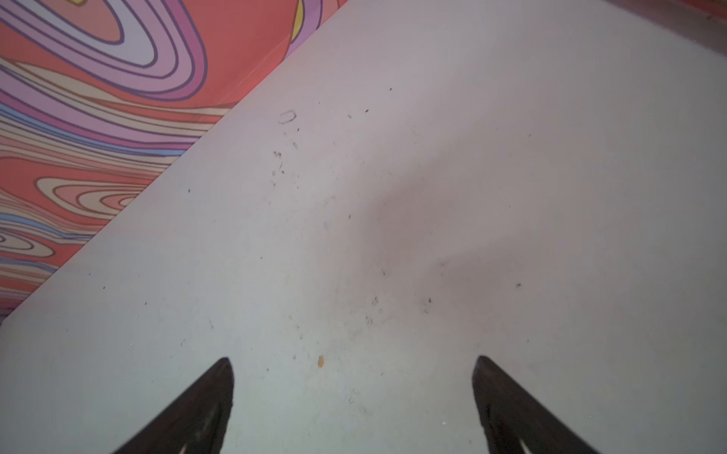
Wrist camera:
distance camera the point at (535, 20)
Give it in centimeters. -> It's roughly 21.2 cm from the lens.
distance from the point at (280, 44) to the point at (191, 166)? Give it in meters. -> ~0.227 m
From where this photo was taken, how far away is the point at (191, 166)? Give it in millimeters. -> 405 mm.
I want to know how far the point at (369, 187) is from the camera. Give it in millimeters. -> Roughly 235 mm from the viewpoint.
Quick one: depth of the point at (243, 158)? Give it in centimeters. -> About 34.5 cm from the camera.
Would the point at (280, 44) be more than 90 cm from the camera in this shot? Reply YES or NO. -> NO
